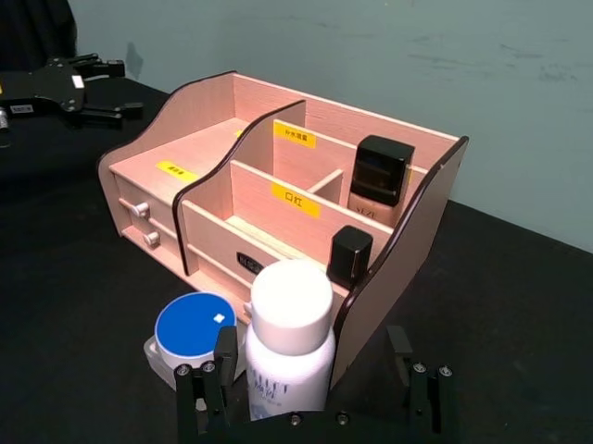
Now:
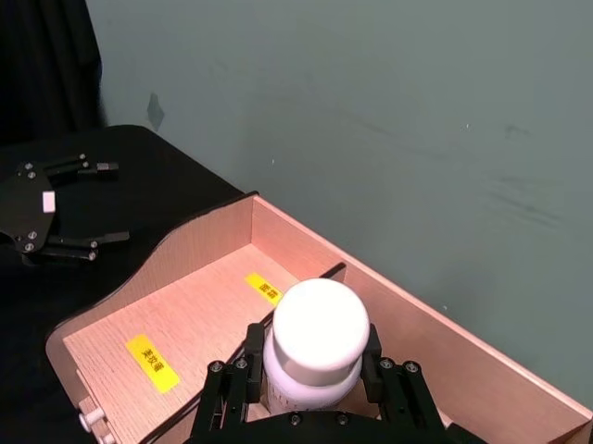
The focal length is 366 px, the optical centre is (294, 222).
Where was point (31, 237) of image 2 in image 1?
[71, 102]
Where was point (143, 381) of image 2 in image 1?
[171, 178]
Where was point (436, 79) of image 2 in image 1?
out of view
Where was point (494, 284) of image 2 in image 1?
hidden
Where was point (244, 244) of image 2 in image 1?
[230, 117]
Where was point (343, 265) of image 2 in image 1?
[302, 101]
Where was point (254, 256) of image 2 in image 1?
[238, 123]
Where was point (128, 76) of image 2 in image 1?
[104, 31]
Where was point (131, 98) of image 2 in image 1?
[108, 53]
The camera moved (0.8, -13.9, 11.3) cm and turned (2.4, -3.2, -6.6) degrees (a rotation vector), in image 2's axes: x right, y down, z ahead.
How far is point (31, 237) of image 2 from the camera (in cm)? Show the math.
Match in image 1: (71, 102)
Lens distortion: small
Without the rotation = (71, 102) rotated by (-2.4, 3.2, 6.6) degrees = (114, 100)
Disparity in y = 100 - 237 = -137 px
Pixels from centre = 100 - 222 = -122 px
Depth = (focal length * move down - pixels from centre * move ahead) / disparity = (366 * (-13.9) - (-122) * 11.3) / (-137) = (-5087.4 - (-1378.6)) / (-137) = -3708.8 / (-137) = 27.1 cm
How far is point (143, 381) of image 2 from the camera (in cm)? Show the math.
Match in image 1: (171, 178)
Lens distortion: small
Without the rotation = (171, 178) rotated by (-2.4, 3.2, 6.6) degrees = (199, 182)
Disparity in y = 182 - 381 = -199 px
Pixels from centre = 182 - 222 = -40 px
Depth = (focal length * move down - pixels from centre * move ahead) / disparity = (366 * (-13.9) - (-40) * 11.3) / (-199) = (-5087.4 - (-452)) / (-199) = -4635.4 / (-199) = 23.3 cm
